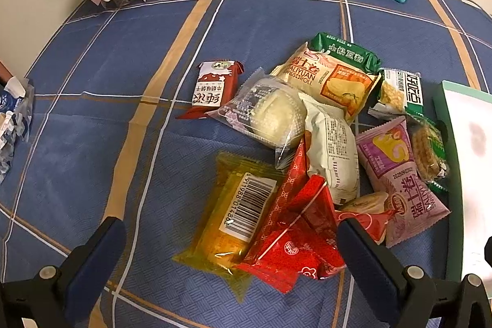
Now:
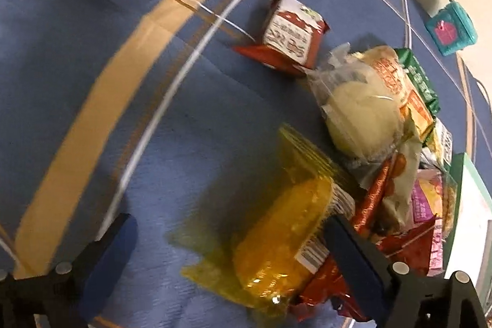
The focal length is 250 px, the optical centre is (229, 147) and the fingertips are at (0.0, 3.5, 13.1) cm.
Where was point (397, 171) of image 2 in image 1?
[308, 146]
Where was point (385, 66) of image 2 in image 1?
[296, 64]
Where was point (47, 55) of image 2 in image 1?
[87, 162]
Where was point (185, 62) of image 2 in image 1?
[158, 139]
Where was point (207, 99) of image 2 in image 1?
[174, 155]
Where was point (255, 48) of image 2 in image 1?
[190, 112]
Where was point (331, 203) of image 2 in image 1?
[241, 189]
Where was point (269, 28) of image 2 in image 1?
[194, 94]
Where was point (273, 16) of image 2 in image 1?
[197, 83]
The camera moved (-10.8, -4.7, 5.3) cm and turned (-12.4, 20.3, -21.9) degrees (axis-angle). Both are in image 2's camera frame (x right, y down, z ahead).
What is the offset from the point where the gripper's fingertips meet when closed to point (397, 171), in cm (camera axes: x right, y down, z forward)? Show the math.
In image 1: (308, 146)
Lens distortion: too large to triangulate
Estimated depth ≈ 13.1 cm
Right of the camera ≈ 10.6 cm
Down from the camera ≈ 1.5 cm
Offset = (right, down, depth) − fingertips = (10.6, 1.5, 13.1) − (0.0, 3.5, 13.1) = (10.6, -2.0, 0.0) cm
Between the fingers? no
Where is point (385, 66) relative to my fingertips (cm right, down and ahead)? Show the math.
In image 1: (296, 64)
Lens distortion: too large to triangulate
Estimated depth ≈ 17.0 cm
Right of the camera ≈ 12.9 cm
Down from the camera ≈ -6.7 cm
Offset = (right, down, depth) − fingertips = (12.9, -6.7, 17.0) − (0.0, 3.5, 13.1) = (12.9, -10.2, 3.9) cm
Between the fingers? no
